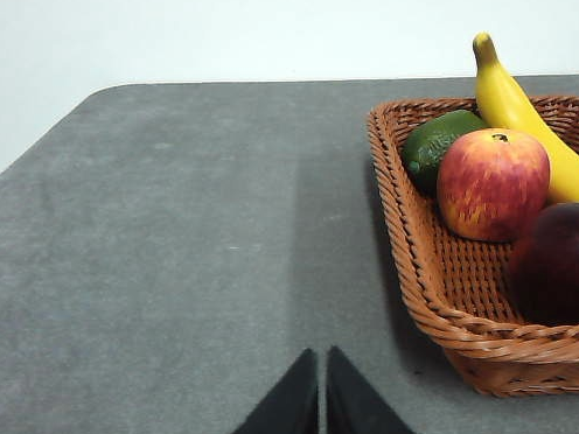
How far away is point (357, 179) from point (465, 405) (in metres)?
0.25

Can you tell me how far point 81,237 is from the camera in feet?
1.30

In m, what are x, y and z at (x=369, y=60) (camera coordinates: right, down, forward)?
(0.105, -0.206, 0.698)

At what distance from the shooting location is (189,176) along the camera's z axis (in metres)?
0.48

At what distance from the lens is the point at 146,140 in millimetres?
555

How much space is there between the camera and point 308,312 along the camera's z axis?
31.4 cm

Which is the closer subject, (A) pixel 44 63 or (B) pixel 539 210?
(B) pixel 539 210

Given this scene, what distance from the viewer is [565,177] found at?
34.4 cm

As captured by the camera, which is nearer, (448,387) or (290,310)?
(448,387)

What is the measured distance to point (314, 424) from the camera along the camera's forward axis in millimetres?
105

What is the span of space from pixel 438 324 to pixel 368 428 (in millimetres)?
136

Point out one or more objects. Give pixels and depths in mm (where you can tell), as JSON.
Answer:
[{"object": "basket", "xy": [432, 282], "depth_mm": 237}, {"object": "banana", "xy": [550, 146]}, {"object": "lime", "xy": [437, 148], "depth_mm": 380}, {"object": "plum", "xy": [577, 263], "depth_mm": 241}]

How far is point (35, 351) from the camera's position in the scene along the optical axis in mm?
297

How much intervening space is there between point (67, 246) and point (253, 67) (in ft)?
1.31

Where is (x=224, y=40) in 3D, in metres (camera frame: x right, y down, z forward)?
(-0.081, -0.224, 0.688)

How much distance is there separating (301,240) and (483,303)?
0.14m

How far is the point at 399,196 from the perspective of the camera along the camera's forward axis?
30.4 cm
